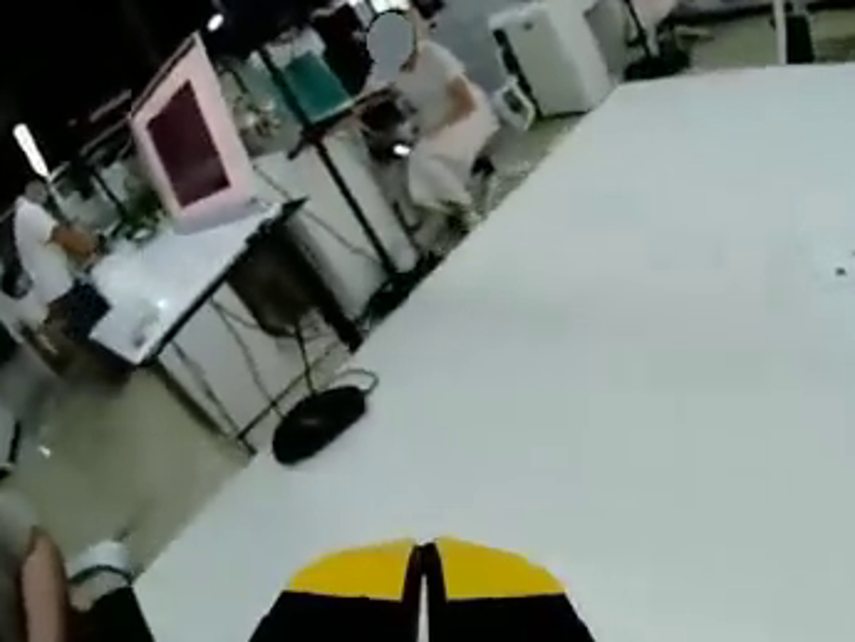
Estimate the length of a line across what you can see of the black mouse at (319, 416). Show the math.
Physical span ≈ 11.2 cm
Opposite edges: (274, 455), (356, 387)
Span in pixels = √((356 − 274)² + (455 − 387)²) = 107 px
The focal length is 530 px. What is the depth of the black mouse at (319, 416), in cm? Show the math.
Distance = focal length × physical span / span in pixels = 530 × 11.2 / 107 = 55.5 cm
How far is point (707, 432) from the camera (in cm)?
31.8
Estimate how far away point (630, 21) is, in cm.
342.6
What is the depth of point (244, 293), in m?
2.105
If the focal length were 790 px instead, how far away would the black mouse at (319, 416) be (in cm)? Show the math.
Distance = focal length × physical span / span in pixels = 790 × 11.2 / 107 = 82.7 cm
